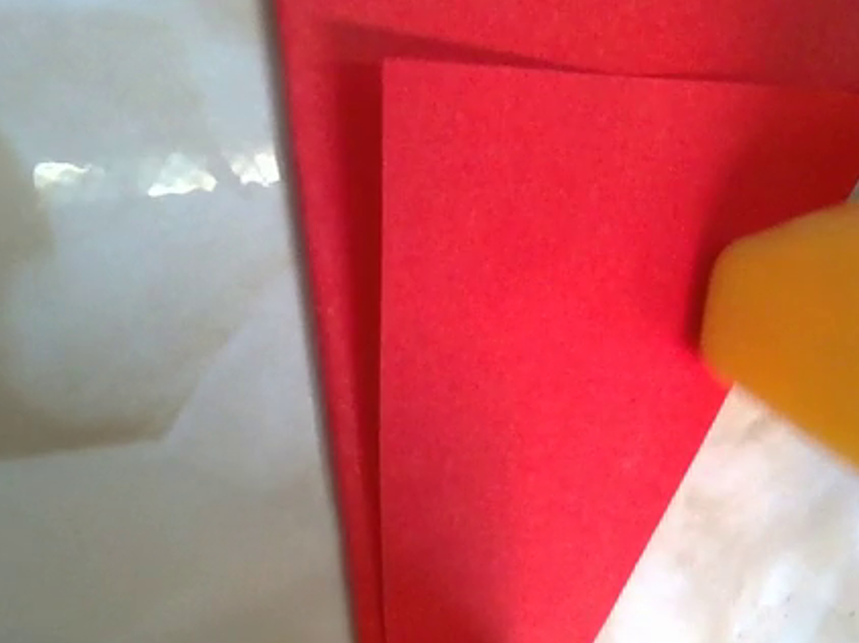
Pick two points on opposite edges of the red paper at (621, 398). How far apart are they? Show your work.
Actual span ≈ 6.2 cm
Opposite edges: (607, 611), (642, 81)
Span in the image = √((642 − 607)² + (611 − 81)²) = 531 px
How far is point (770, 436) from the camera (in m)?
0.118
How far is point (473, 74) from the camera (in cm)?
6.9
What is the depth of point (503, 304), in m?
0.078
